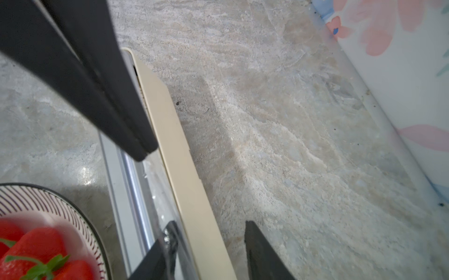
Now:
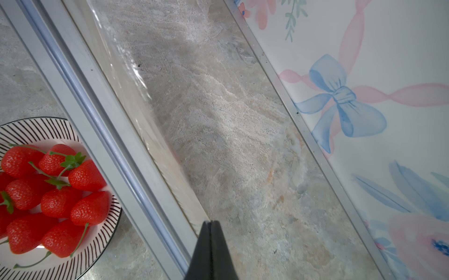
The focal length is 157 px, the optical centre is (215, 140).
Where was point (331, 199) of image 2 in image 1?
out of view
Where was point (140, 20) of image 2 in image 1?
[188, 42]
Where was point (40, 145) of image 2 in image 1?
[20, 217]
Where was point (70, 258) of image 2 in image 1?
out of view
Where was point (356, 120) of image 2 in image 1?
out of view
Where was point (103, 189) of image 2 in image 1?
out of view
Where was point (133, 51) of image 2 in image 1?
[173, 82]
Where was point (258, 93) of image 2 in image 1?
[366, 163]
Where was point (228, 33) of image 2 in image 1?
[314, 60]
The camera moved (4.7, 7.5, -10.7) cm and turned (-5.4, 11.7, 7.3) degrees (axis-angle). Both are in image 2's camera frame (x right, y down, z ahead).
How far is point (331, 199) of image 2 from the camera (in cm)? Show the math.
Match in image 1: out of view, so can't triangulate
Depth by eye ≈ 30.6 cm
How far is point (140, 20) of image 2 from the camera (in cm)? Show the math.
Match in image 1: (188, 42)
Lens distortion: small, but non-square pixels can throw off triangulation
Depth by eye ≈ 30.2 cm
